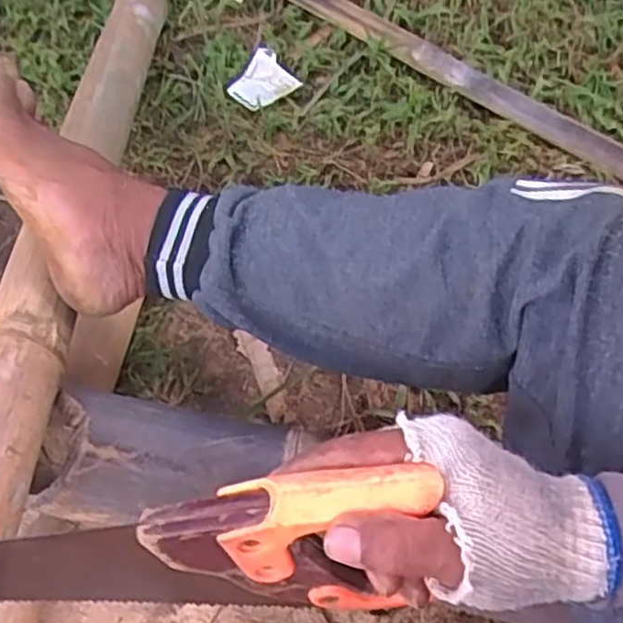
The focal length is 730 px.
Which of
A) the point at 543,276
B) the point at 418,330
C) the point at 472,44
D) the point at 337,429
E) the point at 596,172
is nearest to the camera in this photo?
the point at 543,276

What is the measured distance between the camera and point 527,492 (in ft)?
1.09

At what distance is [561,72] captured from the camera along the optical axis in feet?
2.91

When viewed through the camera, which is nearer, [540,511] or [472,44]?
[540,511]

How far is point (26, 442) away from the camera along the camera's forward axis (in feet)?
1.59

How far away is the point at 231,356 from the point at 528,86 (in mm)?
487

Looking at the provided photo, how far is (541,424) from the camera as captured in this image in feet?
1.50

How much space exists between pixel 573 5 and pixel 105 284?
714 mm

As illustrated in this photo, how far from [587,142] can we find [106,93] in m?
0.51

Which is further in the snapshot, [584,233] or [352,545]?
[584,233]

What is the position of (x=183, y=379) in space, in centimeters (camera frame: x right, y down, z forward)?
(-12.1, 6.4, 68.9)

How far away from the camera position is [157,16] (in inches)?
35.24

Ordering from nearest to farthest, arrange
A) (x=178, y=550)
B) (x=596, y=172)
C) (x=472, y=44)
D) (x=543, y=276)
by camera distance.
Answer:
1. (x=178, y=550)
2. (x=543, y=276)
3. (x=596, y=172)
4. (x=472, y=44)

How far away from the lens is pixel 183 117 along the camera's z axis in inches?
33.95

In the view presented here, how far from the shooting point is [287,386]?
2.251 ft

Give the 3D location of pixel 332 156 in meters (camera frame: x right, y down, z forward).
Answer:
(0.024, -0.173, 0.813)

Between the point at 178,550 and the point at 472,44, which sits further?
the point at 472,44

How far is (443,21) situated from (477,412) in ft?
1.70

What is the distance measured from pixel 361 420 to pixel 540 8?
589mm

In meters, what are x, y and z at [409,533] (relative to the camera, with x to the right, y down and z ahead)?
(0.042, 0.095, 0.313)

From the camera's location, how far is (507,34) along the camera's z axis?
0.90m

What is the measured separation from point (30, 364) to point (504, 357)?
0.32m

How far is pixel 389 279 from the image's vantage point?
48.3 cm
